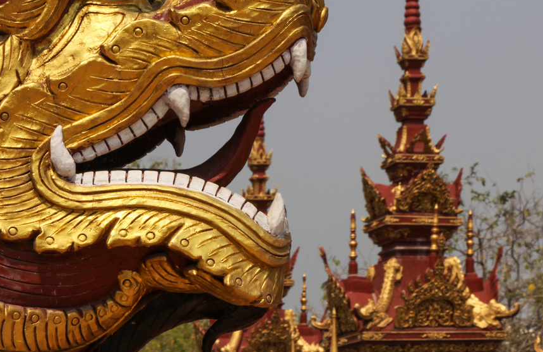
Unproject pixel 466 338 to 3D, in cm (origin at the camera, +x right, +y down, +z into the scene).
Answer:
(247, 204, 1481)

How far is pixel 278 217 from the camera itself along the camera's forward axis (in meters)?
2.89

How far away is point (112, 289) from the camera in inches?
112

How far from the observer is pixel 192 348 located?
23135 millimetres

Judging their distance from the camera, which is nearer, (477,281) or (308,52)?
(308,52)

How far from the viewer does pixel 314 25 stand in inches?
116

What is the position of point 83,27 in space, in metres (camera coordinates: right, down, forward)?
(-0.47, -0.37, 2.89)

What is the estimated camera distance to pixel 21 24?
2.86 meters

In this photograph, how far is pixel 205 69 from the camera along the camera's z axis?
2.83 meters

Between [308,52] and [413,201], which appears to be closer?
[308,52]

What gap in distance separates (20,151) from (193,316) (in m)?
0.69

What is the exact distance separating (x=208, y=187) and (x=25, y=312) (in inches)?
20.5

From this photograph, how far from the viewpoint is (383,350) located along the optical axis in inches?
582

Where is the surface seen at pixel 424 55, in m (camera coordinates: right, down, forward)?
(2.17, -1.71, 16.49)

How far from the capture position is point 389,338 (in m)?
14.7

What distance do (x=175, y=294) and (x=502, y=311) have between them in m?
12.5

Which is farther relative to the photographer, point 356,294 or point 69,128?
point 356,294

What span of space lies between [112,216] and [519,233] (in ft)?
85.7

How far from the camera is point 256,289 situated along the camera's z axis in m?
2.80

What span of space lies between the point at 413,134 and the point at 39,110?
13574mm

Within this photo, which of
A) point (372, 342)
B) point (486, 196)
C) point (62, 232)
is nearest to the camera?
point (62, 232)

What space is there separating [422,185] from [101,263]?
13.0 meters

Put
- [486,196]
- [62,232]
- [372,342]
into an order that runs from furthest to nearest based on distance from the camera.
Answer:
1. [486,196]
2. [372,342]
3. [62,232]
